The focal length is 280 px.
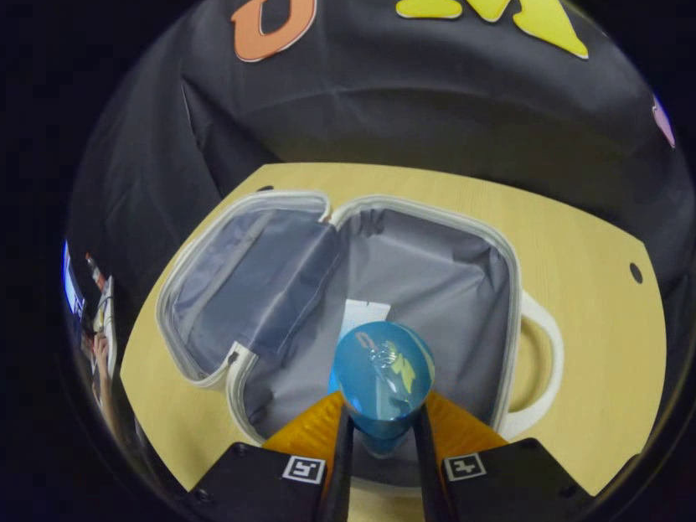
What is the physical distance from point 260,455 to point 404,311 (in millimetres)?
270

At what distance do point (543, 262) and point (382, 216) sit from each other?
0.788 feet

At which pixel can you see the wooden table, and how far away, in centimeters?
[590,240], 31.6 centimeters

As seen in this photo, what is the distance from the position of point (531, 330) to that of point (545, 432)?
0.473ft

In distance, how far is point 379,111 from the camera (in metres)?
0.530

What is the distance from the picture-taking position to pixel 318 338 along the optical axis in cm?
31.3

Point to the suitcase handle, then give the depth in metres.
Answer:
[544, 358], 0.238 metres

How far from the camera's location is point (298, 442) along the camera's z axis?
0.082 metres

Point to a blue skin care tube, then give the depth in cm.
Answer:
[381, 375], 8.3 cm

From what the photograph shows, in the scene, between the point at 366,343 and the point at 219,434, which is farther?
the point at 219,434

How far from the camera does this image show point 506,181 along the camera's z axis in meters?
0.524

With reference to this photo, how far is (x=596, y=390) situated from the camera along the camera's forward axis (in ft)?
0.589

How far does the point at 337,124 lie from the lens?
0.602 m

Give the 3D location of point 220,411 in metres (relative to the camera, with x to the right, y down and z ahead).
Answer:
(-0.179, 0.217, 0.283)

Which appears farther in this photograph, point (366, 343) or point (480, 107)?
point (480, 107)

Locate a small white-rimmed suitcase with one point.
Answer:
[423,274]

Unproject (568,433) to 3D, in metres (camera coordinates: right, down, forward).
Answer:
(0.233, 0.204, 0.162)

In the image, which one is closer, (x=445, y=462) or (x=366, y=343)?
(x=445, y=462)

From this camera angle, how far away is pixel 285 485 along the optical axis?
51 millimetres

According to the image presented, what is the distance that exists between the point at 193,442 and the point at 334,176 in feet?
2.033

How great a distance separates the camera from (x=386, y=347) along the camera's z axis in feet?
0.293
